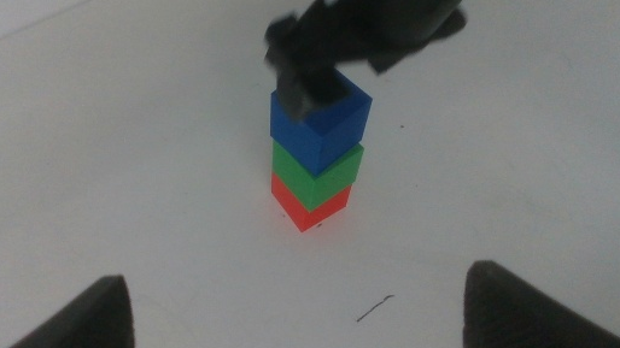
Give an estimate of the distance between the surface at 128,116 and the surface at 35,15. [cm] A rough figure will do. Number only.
18
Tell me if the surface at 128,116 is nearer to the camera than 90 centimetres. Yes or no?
Yes.
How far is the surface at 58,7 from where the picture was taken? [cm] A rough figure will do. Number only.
60
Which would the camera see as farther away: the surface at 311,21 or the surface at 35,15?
surface at 35,15
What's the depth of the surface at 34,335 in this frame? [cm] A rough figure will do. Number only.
9
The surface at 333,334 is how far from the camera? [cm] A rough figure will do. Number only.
43
